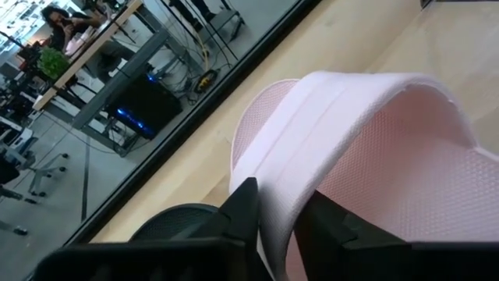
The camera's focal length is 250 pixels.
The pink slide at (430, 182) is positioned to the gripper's right.
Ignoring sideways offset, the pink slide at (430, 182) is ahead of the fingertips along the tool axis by 1.1cm.
